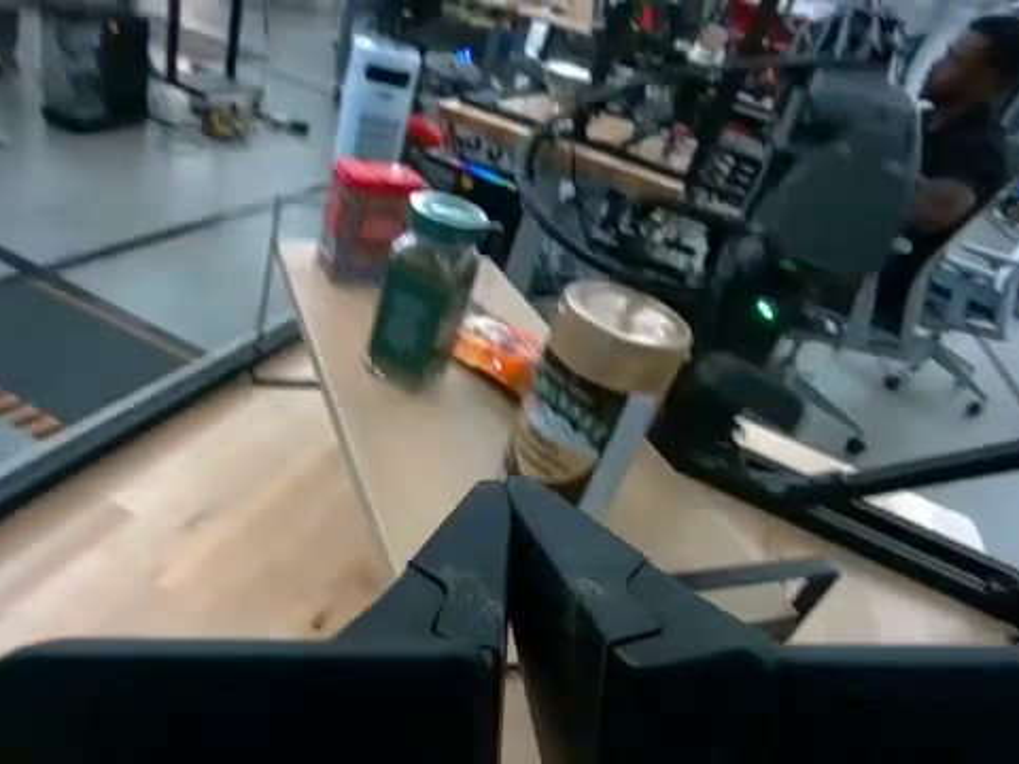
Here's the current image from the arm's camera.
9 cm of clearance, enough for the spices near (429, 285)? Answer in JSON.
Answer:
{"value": true}
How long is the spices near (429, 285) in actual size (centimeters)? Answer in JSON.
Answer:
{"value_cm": 11.6}
